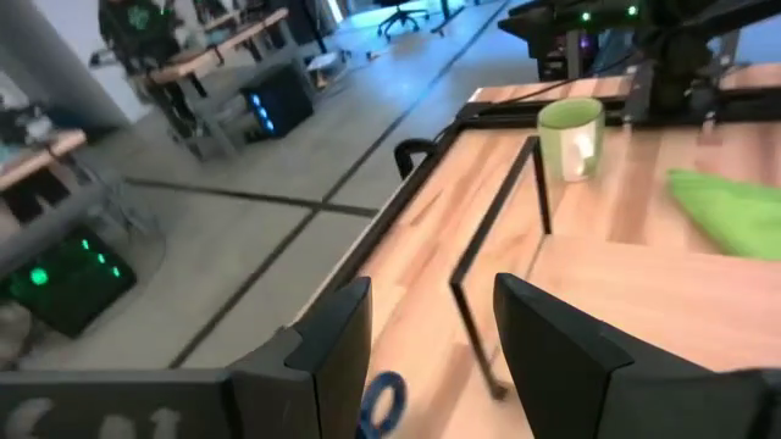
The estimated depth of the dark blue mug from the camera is 372 millimetres.
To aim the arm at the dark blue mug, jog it 16 millimetres left and 210 millimetres down.
